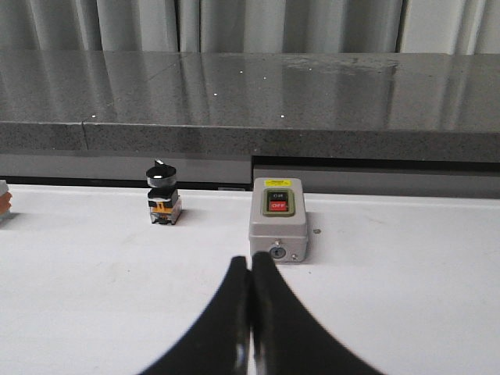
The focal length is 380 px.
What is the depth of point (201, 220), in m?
0.473
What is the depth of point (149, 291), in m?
0.365
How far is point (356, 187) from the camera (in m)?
0.530
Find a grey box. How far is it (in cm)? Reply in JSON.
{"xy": [280, 219], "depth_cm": 38.2}
